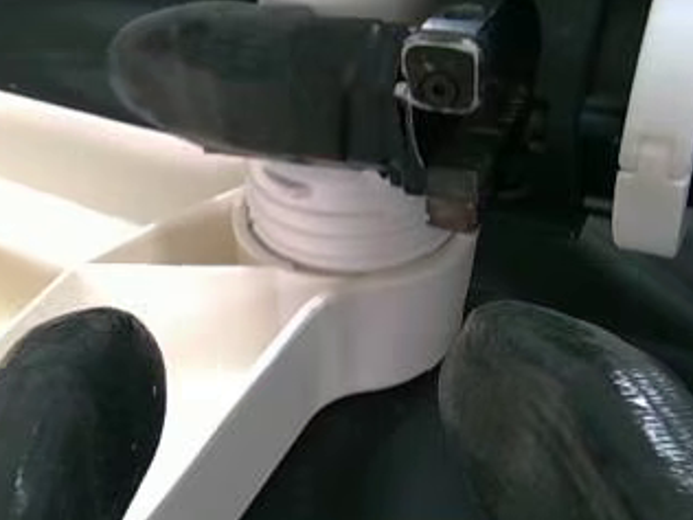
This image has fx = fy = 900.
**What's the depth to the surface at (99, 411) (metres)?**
0.075

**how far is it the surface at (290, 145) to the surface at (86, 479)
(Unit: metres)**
0.090

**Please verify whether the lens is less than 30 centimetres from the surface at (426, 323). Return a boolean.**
True

